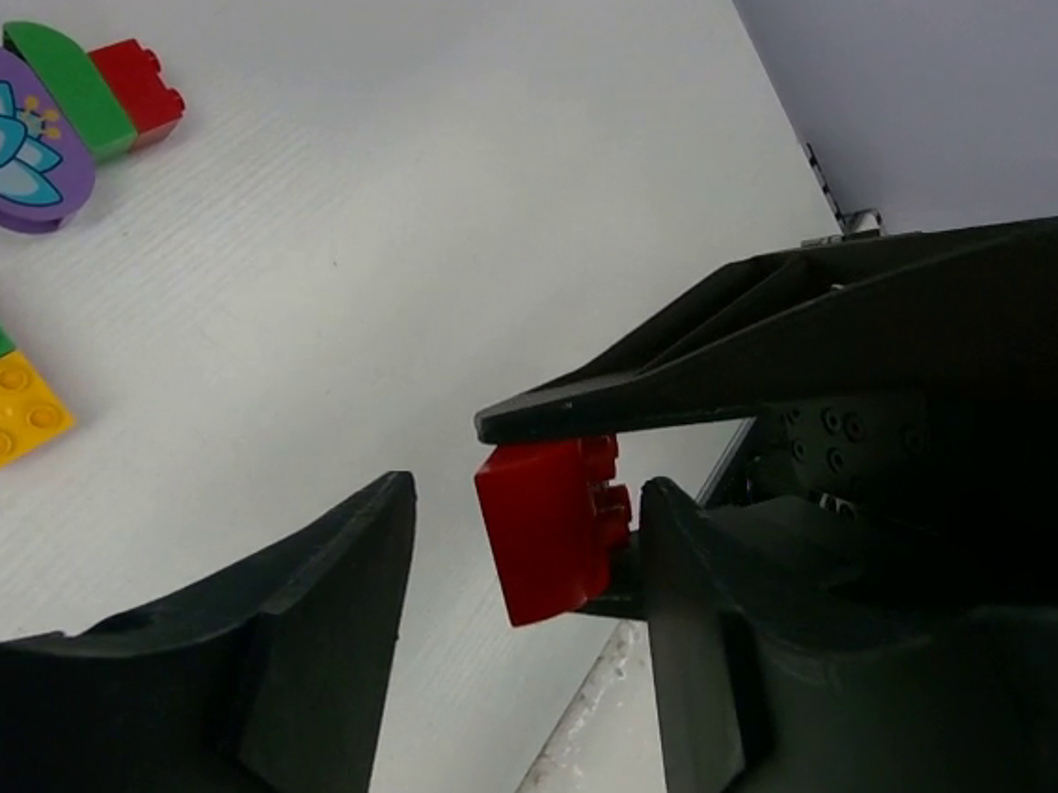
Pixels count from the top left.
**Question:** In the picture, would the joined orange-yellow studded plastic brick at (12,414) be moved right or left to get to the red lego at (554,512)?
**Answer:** Right

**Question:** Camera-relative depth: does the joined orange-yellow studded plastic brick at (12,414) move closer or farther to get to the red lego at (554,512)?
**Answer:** Closer

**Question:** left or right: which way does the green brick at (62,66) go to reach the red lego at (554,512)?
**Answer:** Right

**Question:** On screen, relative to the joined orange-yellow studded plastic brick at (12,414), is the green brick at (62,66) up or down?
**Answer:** Up

